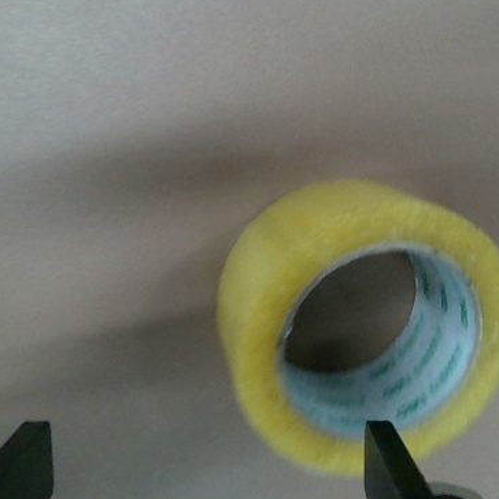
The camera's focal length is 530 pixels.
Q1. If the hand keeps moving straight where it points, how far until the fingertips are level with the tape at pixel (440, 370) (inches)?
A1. about 2.0 in

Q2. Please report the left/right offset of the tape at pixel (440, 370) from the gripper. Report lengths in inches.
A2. right 3.6 in

